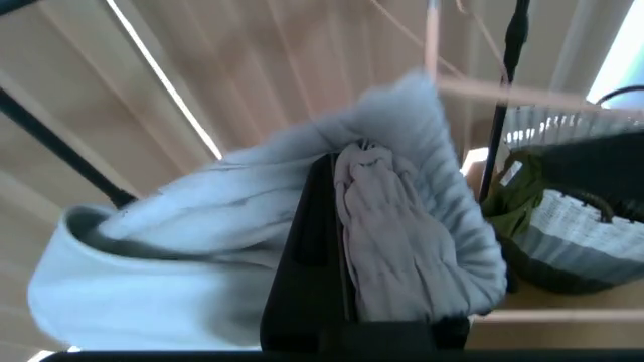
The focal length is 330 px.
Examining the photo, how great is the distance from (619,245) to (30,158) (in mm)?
1266

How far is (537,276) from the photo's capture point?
3.082 feet

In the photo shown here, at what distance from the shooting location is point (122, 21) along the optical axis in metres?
0.58

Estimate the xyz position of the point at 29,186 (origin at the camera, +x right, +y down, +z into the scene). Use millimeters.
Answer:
(-636, 19, 733)

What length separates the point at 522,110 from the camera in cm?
87.7

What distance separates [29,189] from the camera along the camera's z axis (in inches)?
29.01

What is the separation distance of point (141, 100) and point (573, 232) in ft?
3.26

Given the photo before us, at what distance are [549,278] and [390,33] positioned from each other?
0.80 meters

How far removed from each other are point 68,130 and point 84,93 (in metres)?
0.09

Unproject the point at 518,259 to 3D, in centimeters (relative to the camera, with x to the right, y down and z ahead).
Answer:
(59.1, 23.8, 94.9)

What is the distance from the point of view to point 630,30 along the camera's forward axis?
1068mm

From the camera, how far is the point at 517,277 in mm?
1014

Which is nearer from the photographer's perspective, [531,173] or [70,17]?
[70,17]

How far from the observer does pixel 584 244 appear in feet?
2.44

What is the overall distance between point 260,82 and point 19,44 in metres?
0.42

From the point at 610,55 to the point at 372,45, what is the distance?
0.95 metres

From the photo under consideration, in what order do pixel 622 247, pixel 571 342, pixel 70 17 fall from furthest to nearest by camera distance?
pixel 571 342
pixel 622 247
pixel 70 17

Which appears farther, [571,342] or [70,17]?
[571,342]

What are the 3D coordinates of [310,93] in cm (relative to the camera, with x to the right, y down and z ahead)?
(-1.5, -21.7, 83.6)

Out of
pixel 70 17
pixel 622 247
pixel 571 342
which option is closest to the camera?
pixel 70 17

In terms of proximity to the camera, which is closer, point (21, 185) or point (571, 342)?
point (21, 185)

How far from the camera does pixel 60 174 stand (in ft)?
2.45

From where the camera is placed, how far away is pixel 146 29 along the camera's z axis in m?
0.60
